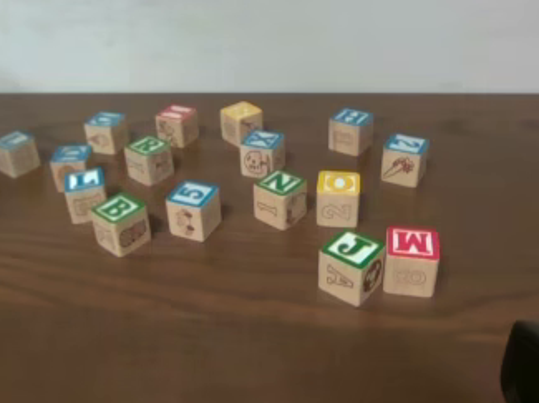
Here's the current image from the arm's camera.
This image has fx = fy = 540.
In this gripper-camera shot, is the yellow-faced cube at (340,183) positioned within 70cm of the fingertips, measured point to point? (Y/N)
Y.
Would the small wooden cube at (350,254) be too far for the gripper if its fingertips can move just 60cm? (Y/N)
N.
